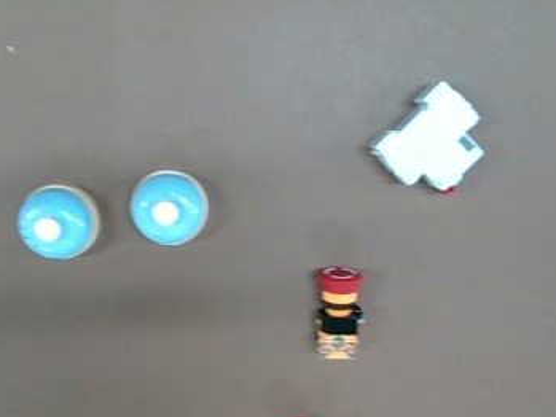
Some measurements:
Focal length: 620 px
The real-world distance between point 485,245 and point 499,202 is approximately 4.0 centimeters.
The image puts point 242,298 at a depth of 55.1 centimeters.
From the viewpoint of this photo, point 230,358 is 55.9 centimeters away.
Point 499,202 appears at a camera distance of 54.5 centimeters.
From where the picture was taken, point 485,245 is about 55.0 centimeters away.
The depth of point 169,182 is 50.6 centimeters.
